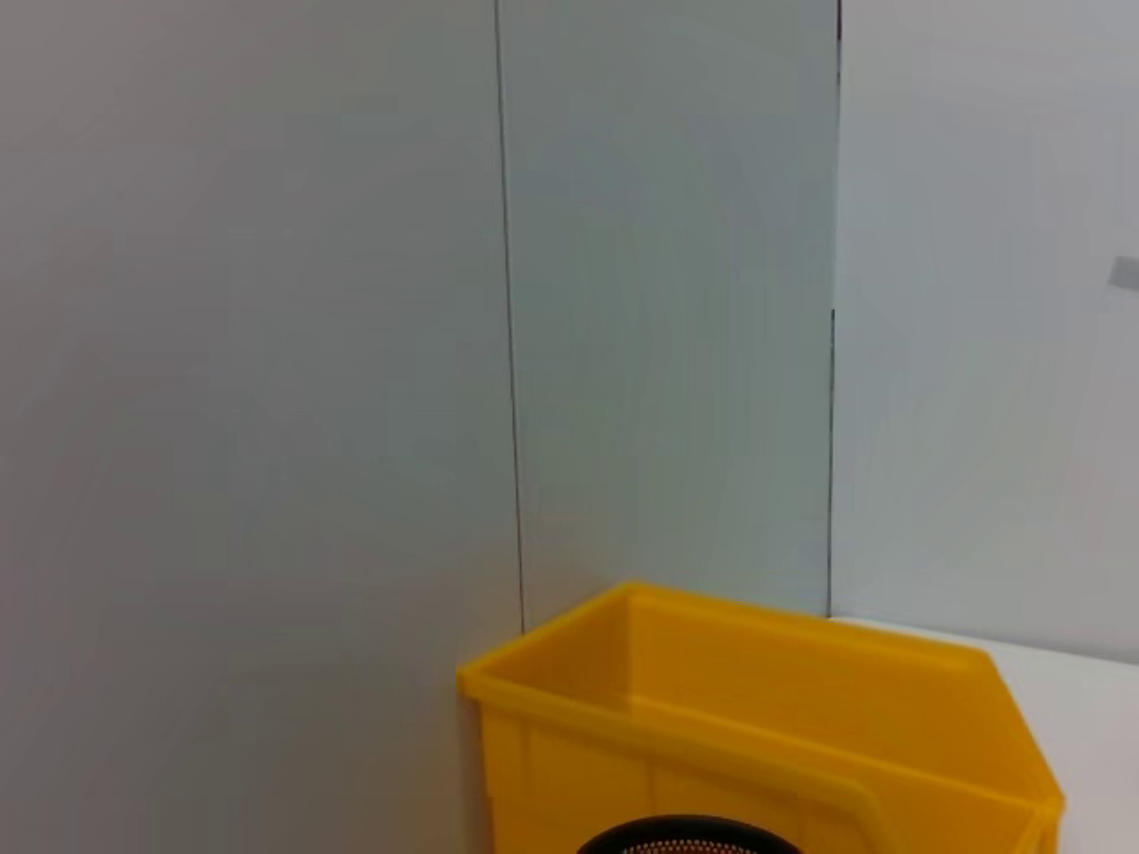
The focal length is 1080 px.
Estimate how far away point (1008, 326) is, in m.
0.744
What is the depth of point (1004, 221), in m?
0.729
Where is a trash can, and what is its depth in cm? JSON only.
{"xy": [766, 714], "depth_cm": 52.6}
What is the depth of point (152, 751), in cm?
33.8
